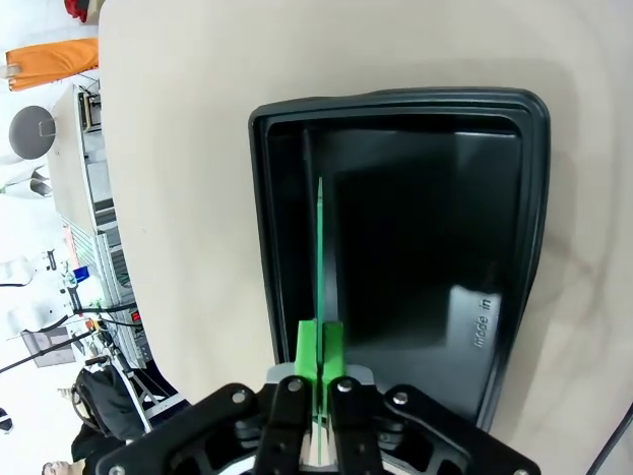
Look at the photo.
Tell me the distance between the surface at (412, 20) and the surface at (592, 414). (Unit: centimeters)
About 20.2 centimeters apart.

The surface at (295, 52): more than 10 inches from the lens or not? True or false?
False

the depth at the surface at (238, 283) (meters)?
It's about 0.290 meters away.

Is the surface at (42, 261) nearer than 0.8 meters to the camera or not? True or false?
False

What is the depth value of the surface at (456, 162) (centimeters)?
Its depth is about 14.5 centimeters.

